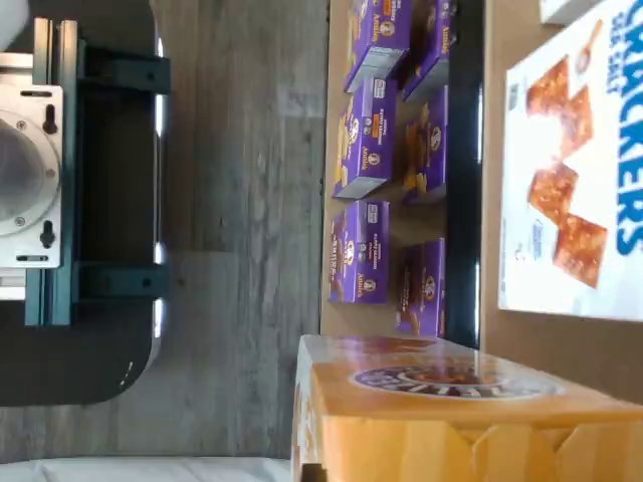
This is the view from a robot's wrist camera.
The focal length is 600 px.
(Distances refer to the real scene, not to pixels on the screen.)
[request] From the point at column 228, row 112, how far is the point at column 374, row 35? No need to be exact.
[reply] 0.34 metres
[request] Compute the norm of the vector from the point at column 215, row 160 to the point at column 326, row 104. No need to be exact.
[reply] 0.22 metres
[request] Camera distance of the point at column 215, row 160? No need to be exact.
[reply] 1.06 metres
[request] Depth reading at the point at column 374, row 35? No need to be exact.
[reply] 0.83 metres
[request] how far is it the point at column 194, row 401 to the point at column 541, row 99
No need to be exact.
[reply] 0.85 metres
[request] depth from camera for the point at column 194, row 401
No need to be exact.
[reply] 1.02 metres
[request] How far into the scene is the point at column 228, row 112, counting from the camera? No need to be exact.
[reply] 1.07 metres
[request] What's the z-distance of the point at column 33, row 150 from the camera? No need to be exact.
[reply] 0.61 metres
